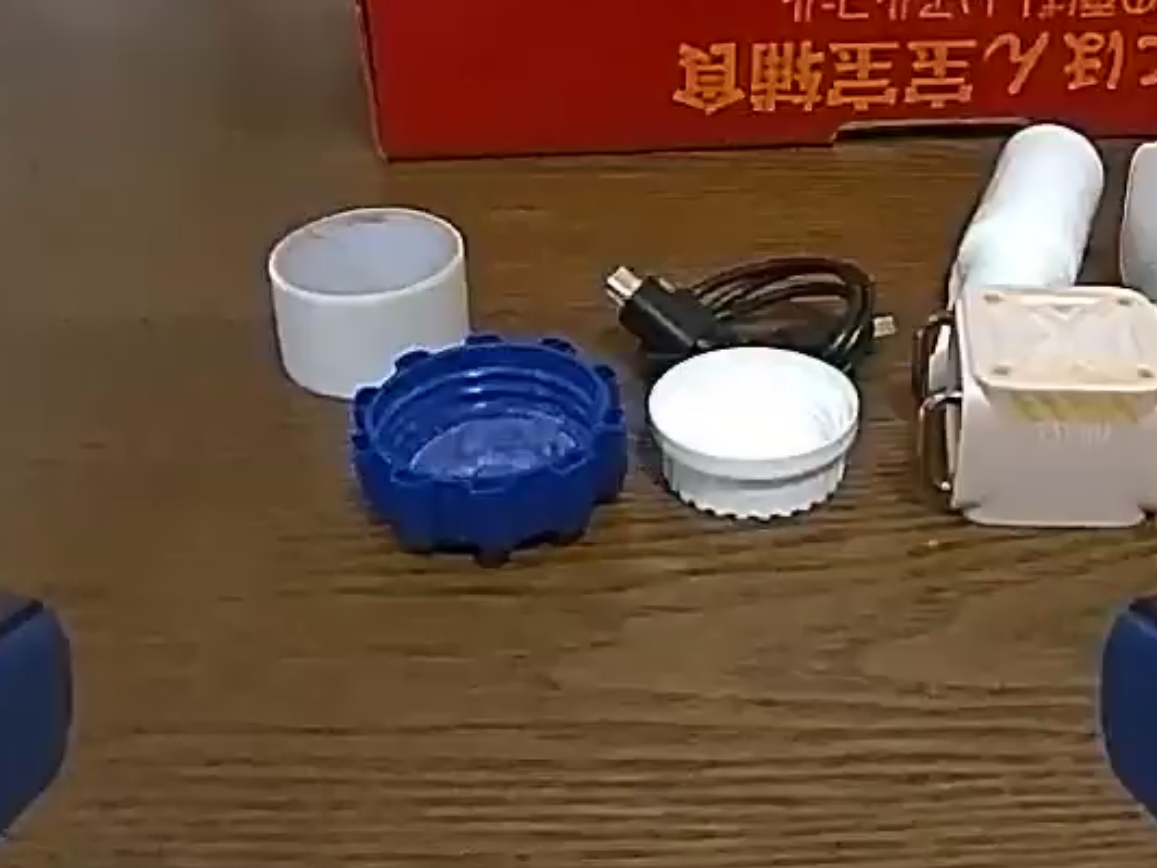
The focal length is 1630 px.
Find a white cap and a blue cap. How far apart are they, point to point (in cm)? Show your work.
White cap: at (754, 430), depth ≈ 31.0 cm
Blue cap: at (487, 452), depth ≈ 30.6 cm
Difference in the image plane ≈ 5.1 cm
Depth difference = 31.0 − 30.6 = 0.4 cm
Total distance = √(difference in the image plane² + depth difference²) = √(5.1² + 0.4²) = 5.1 cm
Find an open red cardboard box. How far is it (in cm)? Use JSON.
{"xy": [906, 57], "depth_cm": 45.0}
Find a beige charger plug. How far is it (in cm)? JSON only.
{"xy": [1058, 430], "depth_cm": 29.1}
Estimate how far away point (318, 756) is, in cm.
25.6
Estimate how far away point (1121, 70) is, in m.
0.45
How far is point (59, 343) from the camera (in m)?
0.38
